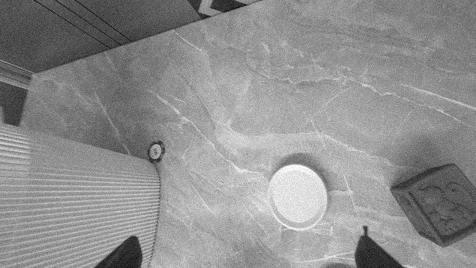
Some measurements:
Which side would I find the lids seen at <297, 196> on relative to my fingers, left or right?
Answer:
right
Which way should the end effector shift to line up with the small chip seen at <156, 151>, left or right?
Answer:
left
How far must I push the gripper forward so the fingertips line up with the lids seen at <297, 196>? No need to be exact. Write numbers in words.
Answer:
sixteen centimetres
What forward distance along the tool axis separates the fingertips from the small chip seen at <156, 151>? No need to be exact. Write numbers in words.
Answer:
twenty-nine centimetres
